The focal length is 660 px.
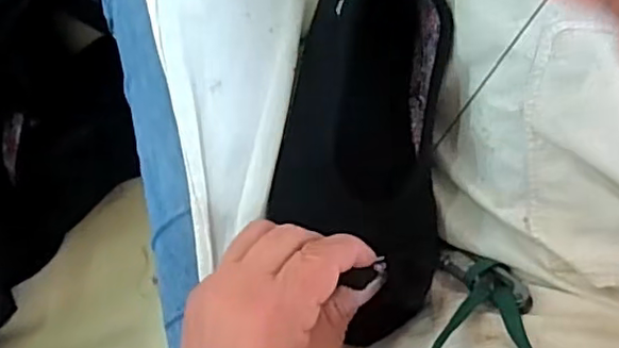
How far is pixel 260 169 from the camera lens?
0.386m

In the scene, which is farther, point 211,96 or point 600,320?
point 211,96

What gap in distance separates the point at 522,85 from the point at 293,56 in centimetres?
13.5

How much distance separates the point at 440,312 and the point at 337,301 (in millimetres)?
59

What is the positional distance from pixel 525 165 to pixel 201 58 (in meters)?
0.193

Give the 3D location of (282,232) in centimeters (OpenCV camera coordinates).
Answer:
(-1.3, 2.9, 33.0)

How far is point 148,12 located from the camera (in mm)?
384

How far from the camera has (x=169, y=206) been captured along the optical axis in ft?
1.331

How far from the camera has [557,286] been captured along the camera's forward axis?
1.161ft

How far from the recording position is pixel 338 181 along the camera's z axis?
0.366 m

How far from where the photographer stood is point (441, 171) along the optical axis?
40.0 cm

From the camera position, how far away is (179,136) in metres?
0.390

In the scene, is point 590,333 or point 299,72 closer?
point 590,333

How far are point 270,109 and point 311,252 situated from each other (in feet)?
0.345

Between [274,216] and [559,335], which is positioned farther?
[274,216]

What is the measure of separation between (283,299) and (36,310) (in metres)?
0.685

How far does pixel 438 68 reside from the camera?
377 mm

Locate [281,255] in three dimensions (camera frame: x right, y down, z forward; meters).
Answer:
(-0.013, 0.039, 0.318)

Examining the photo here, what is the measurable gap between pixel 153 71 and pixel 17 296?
0.620 meters

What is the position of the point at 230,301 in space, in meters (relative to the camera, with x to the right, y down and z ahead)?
(-0.036, 0.058, 0.311)

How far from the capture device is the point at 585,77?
1.110 feet
